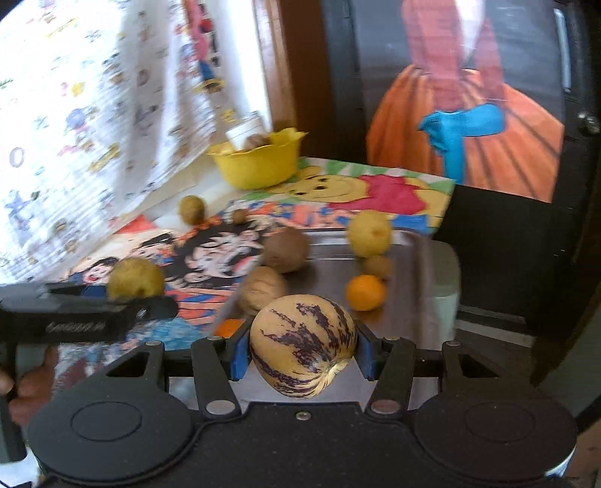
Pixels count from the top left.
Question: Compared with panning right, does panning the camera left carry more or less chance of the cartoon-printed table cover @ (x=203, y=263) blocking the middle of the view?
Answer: more

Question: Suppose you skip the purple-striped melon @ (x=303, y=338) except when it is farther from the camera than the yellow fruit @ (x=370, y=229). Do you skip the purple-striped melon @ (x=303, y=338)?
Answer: yes

